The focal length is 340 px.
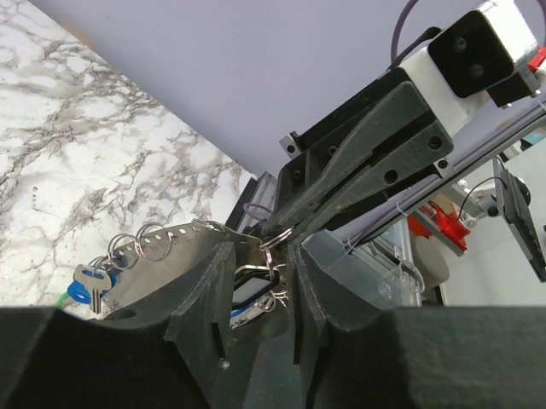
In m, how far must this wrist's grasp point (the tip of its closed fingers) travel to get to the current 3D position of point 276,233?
0.027

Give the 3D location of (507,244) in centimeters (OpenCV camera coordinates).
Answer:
(184.8, 29.1, 264.3)

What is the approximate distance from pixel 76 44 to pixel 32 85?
18.6 centimetres

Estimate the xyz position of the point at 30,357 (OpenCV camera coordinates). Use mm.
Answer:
(-24, 14, 32)

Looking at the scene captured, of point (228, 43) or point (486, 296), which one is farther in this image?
point (486, 296)

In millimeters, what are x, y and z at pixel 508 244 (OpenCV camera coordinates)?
(1850, 290, 2635)

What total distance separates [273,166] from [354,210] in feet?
2.059

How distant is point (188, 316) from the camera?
0.076m

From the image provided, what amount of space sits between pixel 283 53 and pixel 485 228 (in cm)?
294.5

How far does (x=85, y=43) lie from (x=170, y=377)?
898mm

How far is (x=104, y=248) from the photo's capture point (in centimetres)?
49.9

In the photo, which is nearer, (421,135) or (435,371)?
(435,371)

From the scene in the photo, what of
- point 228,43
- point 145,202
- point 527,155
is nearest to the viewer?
point 145,202

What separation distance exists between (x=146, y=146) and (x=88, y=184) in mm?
161

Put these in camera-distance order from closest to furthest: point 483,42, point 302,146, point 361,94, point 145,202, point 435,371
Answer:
1. point 435,371
2. point 483,42
3. point 361,94
4. point 302,146
5. point 145,202

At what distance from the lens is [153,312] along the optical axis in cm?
7.3

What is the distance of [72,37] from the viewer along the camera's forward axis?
71.8 cm

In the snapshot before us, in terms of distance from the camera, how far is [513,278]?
2417mm

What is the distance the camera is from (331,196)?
0.188 m

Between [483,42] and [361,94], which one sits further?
[361,94]

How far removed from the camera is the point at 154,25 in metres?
0.703

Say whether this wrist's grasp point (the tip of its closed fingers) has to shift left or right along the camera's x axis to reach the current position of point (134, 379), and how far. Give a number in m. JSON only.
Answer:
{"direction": "left", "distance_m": 0.017}

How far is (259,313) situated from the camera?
0.631ft

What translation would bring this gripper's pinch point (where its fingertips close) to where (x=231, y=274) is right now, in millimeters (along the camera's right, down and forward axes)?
(-12, 10, -5)

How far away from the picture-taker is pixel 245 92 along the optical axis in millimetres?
747

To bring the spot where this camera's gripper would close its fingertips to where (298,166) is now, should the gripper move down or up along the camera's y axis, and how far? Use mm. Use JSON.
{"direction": "up", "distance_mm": 48}

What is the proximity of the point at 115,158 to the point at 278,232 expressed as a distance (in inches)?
21.01
